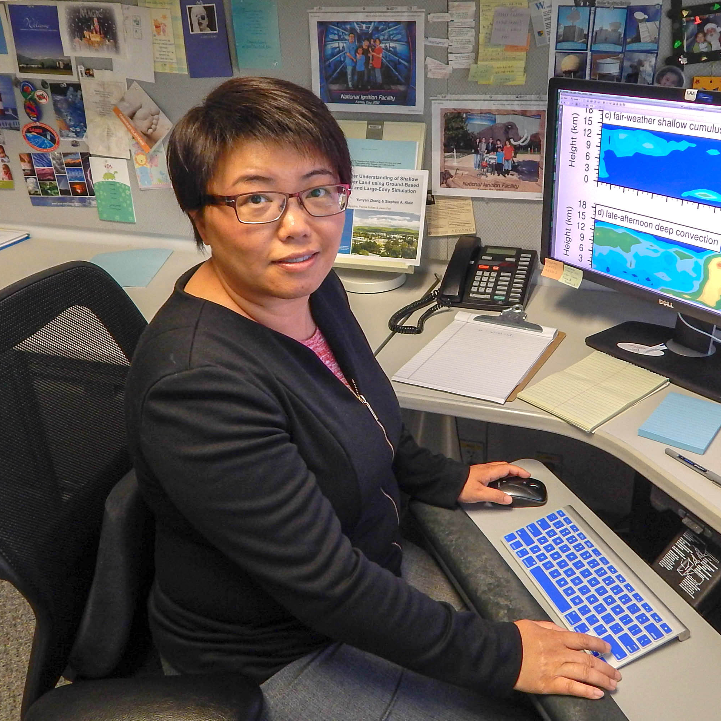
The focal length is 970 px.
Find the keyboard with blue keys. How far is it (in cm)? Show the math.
Position in the image: (592, 586)
Opposite edges: (522, 527), (660, 644)
Span in the image = √((660 - 522)² + (644 - 527)²) = 181 px
True span ≈ 19.9 cm
Depth = focal length · true span / span in the image = 970 · 19.9 / 181 = 106.6 cm
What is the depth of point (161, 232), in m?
1.849
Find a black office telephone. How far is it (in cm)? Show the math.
Position in the image: (475, 281)
Opposite edges: (389, 322), (535, 256)
Span in the image = √((535 - 389)² + (322 - 256)²) = 160 px
True span ≈ 25.9 cm
Depth = focal length · true span / span in the image = 970 · 25.9 / 160 = 157.0 cm
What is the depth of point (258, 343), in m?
0.990
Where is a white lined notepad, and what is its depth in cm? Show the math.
Position in the image: (477, 358)
Opposite edges: (394, 373), (551, 342)
Span in the image = √((551 - 394)² + (373 - 342)²) = 160 px
True span ≈ 22.7 cm
Depth = focal length · true span / span in the image = 970 · 22.7 / 160 = 137.6 cm
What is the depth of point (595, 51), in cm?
145.3
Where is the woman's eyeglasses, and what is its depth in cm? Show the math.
Position in the image: (281, 201)
Opposite edges: (205, 203), (348, 198)
Span in the image = √((348 - 205)² + (203 - 198)²) = 143 px
True span ≈ 14.8 cm
Depth = focal length · true span / span in the image = 970 · 14.8 / 143 = 100.4 cm
